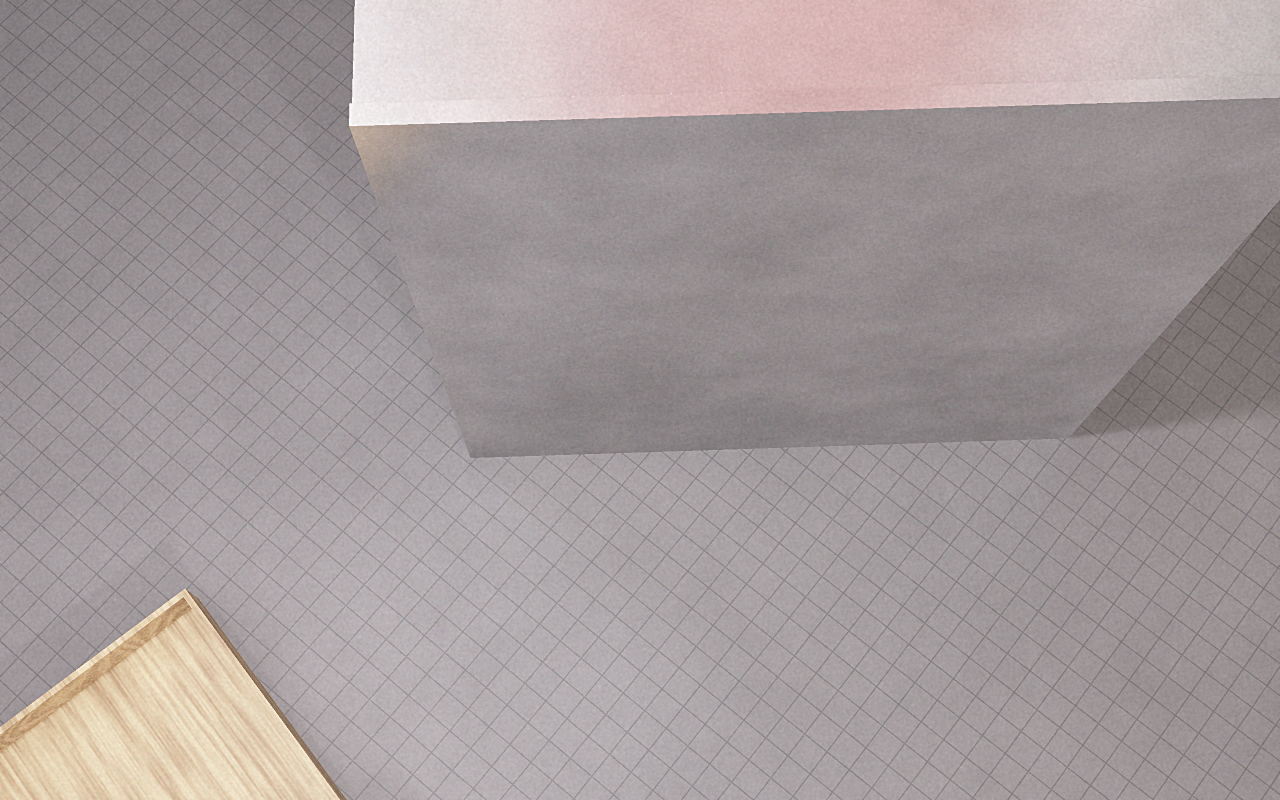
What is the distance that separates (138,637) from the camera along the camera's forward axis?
0.618 meters

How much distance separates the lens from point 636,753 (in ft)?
2.028

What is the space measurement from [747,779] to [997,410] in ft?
0.580

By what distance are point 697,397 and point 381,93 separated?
23.5 cm

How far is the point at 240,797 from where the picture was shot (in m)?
0.610

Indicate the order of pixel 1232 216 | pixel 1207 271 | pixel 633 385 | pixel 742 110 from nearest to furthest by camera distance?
pixel 742 110, pixel 1232 216, pixel 1207 271, pixel 633 385

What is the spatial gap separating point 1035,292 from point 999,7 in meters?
0.131

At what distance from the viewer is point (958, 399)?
60.4 centimetres

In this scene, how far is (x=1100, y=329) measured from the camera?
0.536m

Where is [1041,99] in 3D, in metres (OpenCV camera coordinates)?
(0.099, -0.074, 0.385)

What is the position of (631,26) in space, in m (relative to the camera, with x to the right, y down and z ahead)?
(-0.002, -0.094, 0.392)

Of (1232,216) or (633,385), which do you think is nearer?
(1232,216)

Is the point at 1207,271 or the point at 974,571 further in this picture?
the point at 974,571

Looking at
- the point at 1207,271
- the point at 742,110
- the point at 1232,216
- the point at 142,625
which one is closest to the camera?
the point at 742,110

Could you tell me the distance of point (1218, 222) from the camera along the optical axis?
17.90 inches

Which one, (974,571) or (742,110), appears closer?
(742,110)

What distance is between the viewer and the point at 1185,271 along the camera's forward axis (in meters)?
0.489

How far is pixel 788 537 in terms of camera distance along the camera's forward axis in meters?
0.646

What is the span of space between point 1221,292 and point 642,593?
0.286 meters

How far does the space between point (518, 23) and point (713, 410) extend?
0.244 m

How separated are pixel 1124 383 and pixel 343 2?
0.395 metres

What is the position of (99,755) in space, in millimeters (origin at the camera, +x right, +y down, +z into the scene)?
(-214, 141, 615)

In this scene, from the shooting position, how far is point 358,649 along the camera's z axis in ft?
2.071
